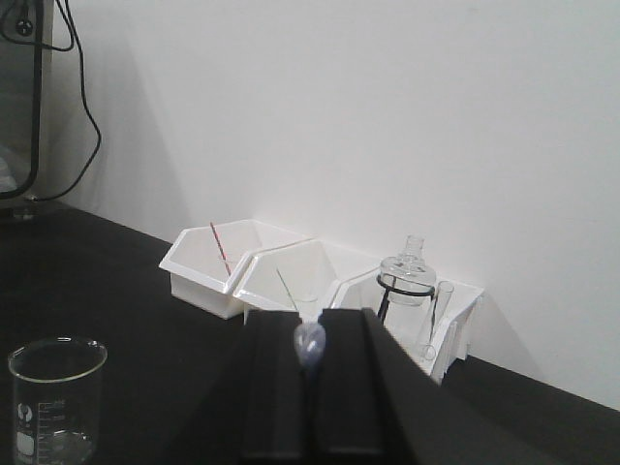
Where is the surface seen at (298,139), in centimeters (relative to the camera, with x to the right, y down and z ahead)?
(-2.2, -15.1, 91.0)

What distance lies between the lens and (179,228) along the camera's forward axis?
3.616 feet

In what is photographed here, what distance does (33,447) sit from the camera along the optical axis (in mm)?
406

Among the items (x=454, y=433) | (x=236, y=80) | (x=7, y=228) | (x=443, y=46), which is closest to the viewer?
(x=454, y=433)

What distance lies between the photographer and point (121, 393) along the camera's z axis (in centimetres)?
54.6

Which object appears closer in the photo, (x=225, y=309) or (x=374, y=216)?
(x=225, y=309)

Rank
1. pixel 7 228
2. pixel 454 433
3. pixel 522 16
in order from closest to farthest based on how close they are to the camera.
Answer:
1. pixel 454 433
2. pixel 522 16
3. pixel 7 228

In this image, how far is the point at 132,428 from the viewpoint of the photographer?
494 mm

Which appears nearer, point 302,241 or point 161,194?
point 302,241

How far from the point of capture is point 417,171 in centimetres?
79.7

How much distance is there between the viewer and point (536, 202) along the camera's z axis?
707 mm

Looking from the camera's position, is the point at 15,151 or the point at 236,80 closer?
the point at 236,80

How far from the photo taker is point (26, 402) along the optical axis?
0.399 m

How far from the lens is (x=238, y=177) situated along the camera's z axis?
0.996 meters

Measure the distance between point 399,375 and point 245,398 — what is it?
0.093 feet

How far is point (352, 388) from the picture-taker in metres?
0.089

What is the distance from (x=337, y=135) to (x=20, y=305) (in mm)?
577

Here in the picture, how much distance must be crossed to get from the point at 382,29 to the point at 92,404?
69.2 cm

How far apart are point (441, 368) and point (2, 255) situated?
809 millimetres

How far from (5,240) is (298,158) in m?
0.626

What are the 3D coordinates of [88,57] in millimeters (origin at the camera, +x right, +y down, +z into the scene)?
(-559, -408, 1212)

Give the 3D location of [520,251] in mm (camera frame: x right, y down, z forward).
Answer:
(315, 48, 722)

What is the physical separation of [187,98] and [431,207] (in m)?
0.591
